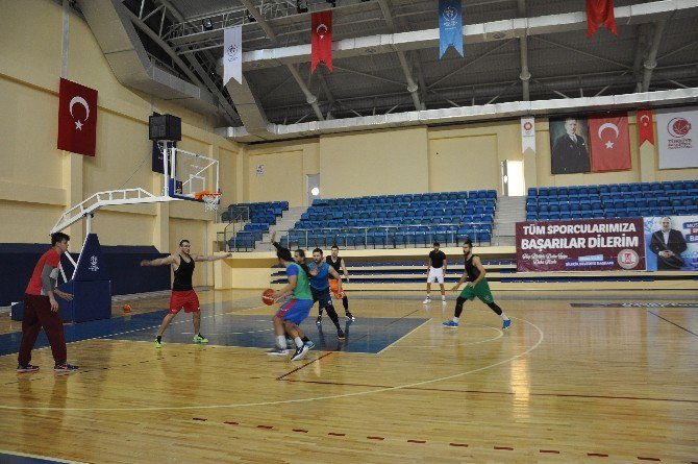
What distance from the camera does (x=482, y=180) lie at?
24.7m

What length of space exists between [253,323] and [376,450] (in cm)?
785

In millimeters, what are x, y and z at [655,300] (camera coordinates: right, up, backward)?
(8832, -1979, -14469)

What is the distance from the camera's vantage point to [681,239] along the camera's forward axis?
17500mm

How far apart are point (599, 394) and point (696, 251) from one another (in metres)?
15.5

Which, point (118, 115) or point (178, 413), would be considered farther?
point (118, 115)

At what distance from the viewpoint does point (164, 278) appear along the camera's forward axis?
21531 mm

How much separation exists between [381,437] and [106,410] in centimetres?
277

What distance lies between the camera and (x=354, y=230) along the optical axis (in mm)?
21531

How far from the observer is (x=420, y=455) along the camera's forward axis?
363cm

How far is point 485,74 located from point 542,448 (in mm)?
22260

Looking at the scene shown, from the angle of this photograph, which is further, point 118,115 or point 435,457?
point 118,115

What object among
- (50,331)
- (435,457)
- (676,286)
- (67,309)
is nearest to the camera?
(435,457)

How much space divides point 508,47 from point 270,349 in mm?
18653

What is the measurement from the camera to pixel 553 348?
7715 millimetres

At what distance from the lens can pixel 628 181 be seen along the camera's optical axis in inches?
910

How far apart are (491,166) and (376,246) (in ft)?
26.0

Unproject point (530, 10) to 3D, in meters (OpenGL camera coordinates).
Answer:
(7.24, 8.80, -20.02)

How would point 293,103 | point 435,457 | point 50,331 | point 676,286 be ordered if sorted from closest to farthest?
point 435,457 → point 50,331 → point 676,286 → point 293,103

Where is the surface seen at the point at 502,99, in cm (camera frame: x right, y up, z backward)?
(747, 643, -2444)

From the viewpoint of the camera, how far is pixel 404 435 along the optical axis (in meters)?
4.05

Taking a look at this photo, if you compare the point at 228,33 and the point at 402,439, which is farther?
the point at 228,33

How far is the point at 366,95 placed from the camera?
2559cm
